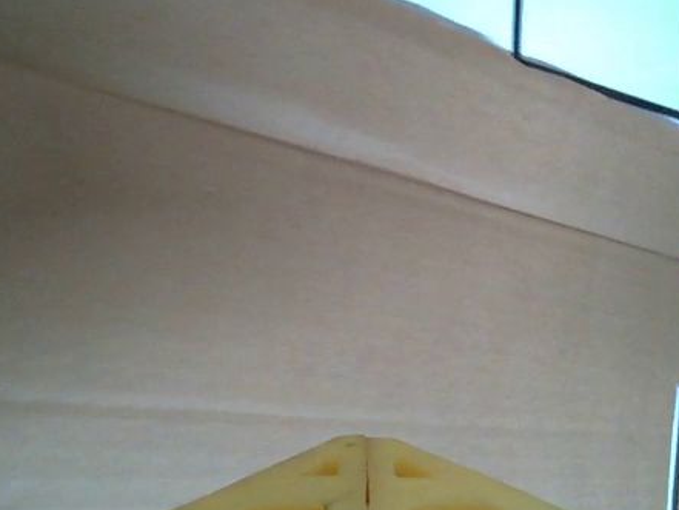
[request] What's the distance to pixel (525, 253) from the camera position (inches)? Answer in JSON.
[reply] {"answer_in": 8.0}
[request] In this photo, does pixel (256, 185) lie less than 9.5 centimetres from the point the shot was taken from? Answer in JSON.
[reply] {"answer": false}
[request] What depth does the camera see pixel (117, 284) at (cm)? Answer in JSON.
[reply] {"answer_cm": 14.2}
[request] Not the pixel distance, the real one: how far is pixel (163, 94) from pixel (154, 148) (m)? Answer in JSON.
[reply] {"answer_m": 0.014}
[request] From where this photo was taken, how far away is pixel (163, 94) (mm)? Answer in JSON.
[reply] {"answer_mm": 148}
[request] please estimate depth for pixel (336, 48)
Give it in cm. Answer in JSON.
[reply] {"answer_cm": 17.1}
